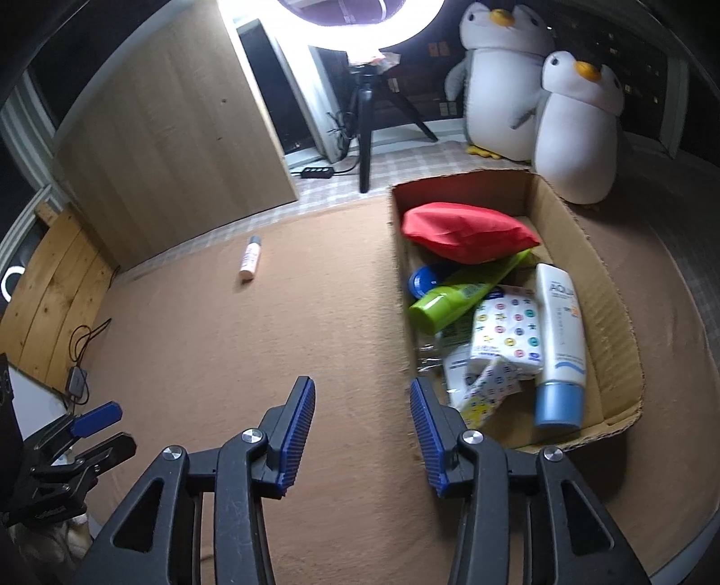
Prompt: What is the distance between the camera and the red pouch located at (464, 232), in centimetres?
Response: Close to 19.0 cm.

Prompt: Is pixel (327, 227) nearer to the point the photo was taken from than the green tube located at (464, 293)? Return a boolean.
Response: False

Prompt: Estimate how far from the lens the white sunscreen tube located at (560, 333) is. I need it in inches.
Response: I'd estimate 6.7 in.

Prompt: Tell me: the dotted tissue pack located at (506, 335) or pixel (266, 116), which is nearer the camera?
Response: The closer one is the dotted tissue pack located at (506, 335).

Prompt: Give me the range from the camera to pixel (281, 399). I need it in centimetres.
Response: 24.7 cm.

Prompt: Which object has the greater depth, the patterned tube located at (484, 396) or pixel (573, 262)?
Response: Pixel (573, 262) is more distant.

